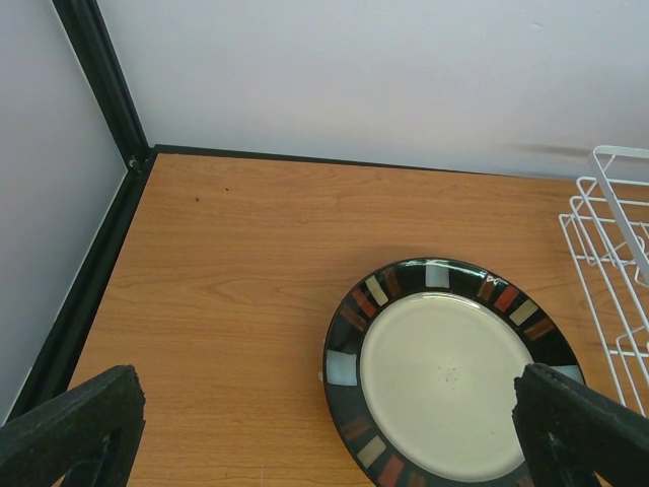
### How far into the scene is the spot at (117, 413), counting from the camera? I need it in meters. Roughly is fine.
I'd say 0.08 m.

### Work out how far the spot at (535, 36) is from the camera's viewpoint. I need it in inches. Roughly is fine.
16 in.

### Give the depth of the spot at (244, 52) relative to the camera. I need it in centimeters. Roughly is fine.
Around 44 cm.

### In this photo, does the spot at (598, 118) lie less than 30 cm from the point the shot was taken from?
nope

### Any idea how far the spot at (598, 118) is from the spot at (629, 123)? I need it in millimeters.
I'd say 42 mm.

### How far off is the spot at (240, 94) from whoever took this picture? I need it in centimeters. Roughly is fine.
Around 49 cm.

